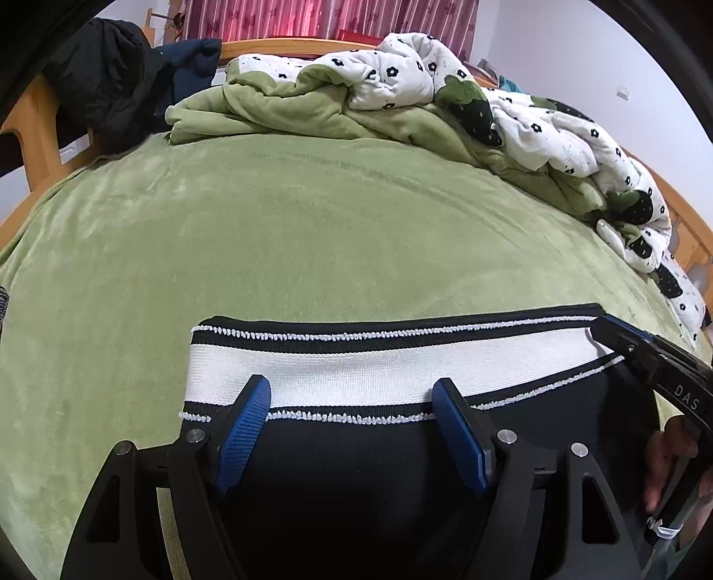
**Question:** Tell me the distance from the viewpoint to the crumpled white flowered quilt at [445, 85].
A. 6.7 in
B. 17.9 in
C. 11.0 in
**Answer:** B. 17.9 in

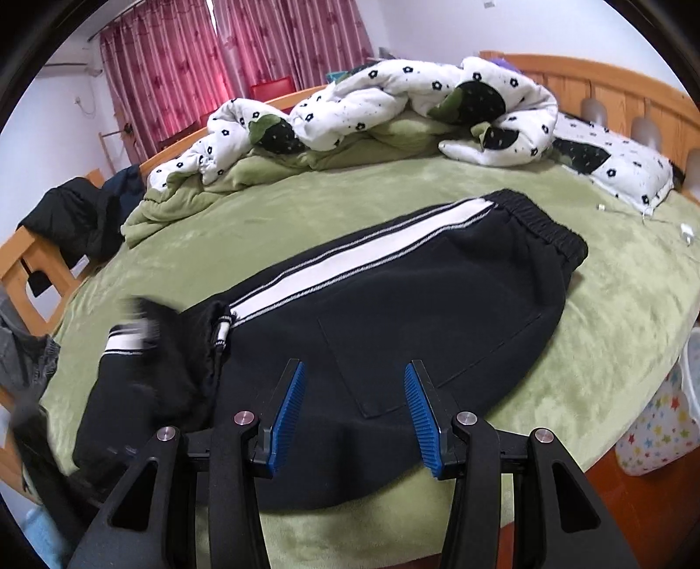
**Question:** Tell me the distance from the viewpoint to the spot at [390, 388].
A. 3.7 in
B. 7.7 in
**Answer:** B. 7.7 in

